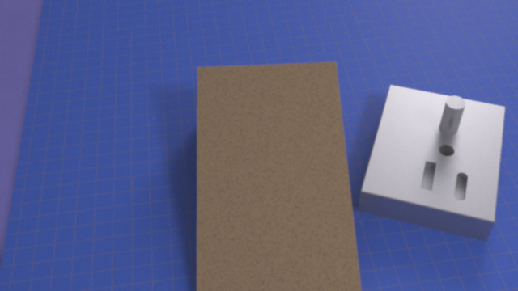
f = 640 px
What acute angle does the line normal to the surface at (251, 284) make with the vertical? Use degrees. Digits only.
16
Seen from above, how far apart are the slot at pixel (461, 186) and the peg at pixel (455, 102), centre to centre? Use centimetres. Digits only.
5
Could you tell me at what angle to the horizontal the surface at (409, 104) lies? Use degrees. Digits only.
0
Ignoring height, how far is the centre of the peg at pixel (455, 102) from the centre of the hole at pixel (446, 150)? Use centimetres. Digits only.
2
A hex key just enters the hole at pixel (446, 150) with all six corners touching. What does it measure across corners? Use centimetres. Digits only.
1
